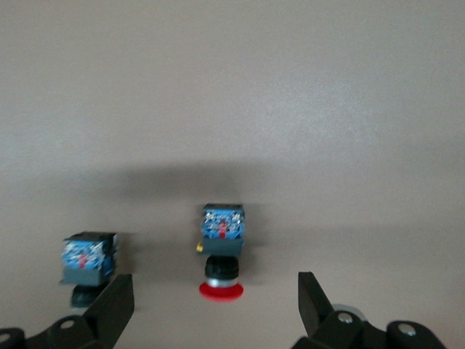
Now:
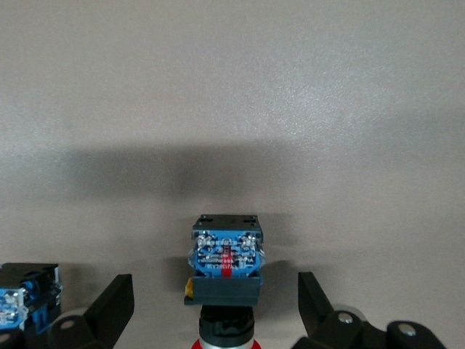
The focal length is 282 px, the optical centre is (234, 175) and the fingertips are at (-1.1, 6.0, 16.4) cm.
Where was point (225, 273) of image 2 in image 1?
[221, 235]
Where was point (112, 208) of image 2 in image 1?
[151, 199]
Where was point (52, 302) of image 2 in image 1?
[111, 257]
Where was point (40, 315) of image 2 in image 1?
[107, 262]
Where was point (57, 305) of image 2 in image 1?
[114, 260]
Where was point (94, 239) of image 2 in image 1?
[140, 217]
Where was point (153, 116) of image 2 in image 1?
[180, 141]
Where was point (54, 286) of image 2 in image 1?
[113, 247]
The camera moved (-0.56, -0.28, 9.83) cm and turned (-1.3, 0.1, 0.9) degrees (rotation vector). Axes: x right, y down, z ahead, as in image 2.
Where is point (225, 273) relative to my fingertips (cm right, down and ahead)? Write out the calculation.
Same point in image 1: (221, 235)
Lens distortion: small
With the camera's turn undone = (221, 235) rotated by (1.3, -0.1, -0.9) degrees = (221, 229)
Shift in y = 229 - 273 = -44 px
Pixels from centre = 229 - 175 = 54 px
Depth = (focal length * move down - pixels from centre * move ahead) / shift = (282 * (-0.28) - 54 * 9.83) / (-44) = (-78.96 - 530.82) / (-44) = -609.78 / (-44) = 13.9 cm
Right of the camera = (x - centre x) * depth / focal length = (225 - 234) * 13.9 / 282 = -0.4 cm
Down from the camera = (y - centre y) * depth / focal length = (273 - 175) * 13.9 / 282 = 4.8 cm
Offset = (right, down, depth) - fingertips = (-0.4, 4.8, 13.9) - (-1.1, 6.0, 16.4) = (0.7, -1.2, -2.5) cm
If I closed now, would that point be between the fingertips? maybe
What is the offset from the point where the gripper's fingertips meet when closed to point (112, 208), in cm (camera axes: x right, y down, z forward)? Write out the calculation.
Same point in image 1: (151, 199)
Lens distortion: small
With the camera's turn undone = (151, 199) rotated by (1.3, -0.1, -0.9) degrees = (151, 194)
Shift in x = 151 - 112 = 39 px
Pixels from centre = 151 - 234 = -83 px
Depth = (focal length * move right - pixels from centre * move ahead) / shift = (282 * (-0.56) - (-83) * 9.83) / 39 = (-157.92 - (-815.89)) / 39 = 657.97 / 39 = 16.9 cm
Right of the camera = (x - centre x) * depth / focal length = (112 - 234) * 16.9 / 282 = -7.3 cm
Down from the camera = (y - centre y) * depth / focal length = (208 - 175) * 16.9 / 282 = 2.0 cm
Offset = (right, down, depth) - fingertips = (-7.3, 2.0, 16.9) - (-1.1, 6.0, 16.4) = (-6.2, -4.0, 0.5) cm
If I closed now, would that point be between the fingertips? no
